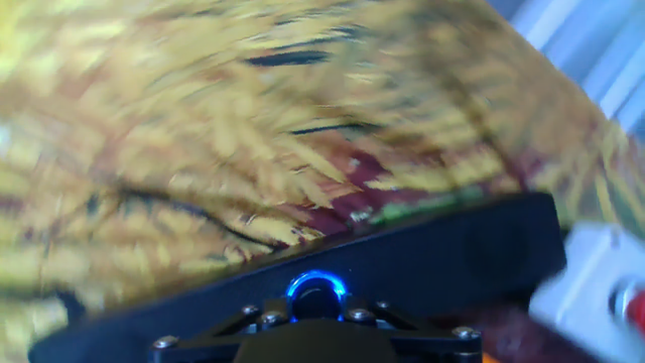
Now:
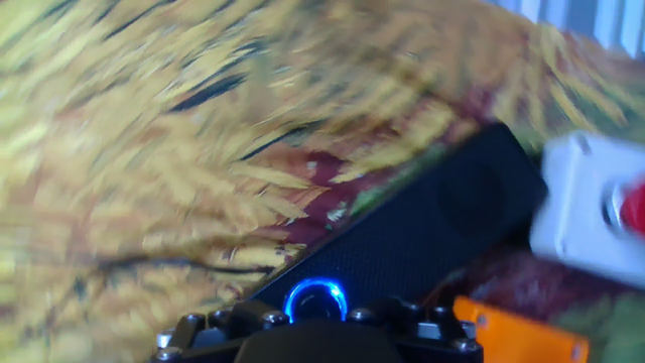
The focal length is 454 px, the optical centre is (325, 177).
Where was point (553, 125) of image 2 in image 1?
[584, 209]
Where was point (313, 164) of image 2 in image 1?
[356, 162]
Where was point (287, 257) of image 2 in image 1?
[301, 238]
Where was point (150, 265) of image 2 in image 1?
[168, 205]
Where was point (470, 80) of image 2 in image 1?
[528, 143]
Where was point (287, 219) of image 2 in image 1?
[313, 204]
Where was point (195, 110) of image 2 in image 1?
[269, 69]
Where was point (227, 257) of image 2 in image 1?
[244, 220]
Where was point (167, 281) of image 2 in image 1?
[180, 226]
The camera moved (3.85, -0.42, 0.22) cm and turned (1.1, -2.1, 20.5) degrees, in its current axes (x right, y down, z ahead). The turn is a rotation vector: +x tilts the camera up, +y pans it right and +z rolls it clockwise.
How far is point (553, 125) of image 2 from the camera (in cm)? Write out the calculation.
Match in image 1: (584, 209)
Lens distortion: small
Corrected for the turn = (584, 209) rotated by (-1.1, 2.1, -20.5) degrees = (602, 121)
Disparity in x = 602 - 553 = 49 px
Pixels from centre = 602 - 325 = 277 px
Depth = (focal length * move right - pixels from centre * move ahead) / disparity = (454 * 3.85 - 277 * 0.22) / 49 = (1747.9 - 60.94) / 49 = 1686.96 / 49 = 34.4 cm
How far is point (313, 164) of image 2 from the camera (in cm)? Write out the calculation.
Match in image 1: (356, 162)
Lens distortion: small
Corrected for the turn = (356, 162) rotated by (-1.1, 2.1, -20.5) degrees = (367, 158)
Disparity in x = 367 - 313 = 54 px
Pixels from centre = 367 - 325 = 42 px
Depth = (focal length * move right - pixels from centre * move ahead) / disparity = (454 * 3.85 - 42 * 0.22) / 54 = (1747.9 - 9.24) / 54 = 1738.66 / 54 = 32.2 cm
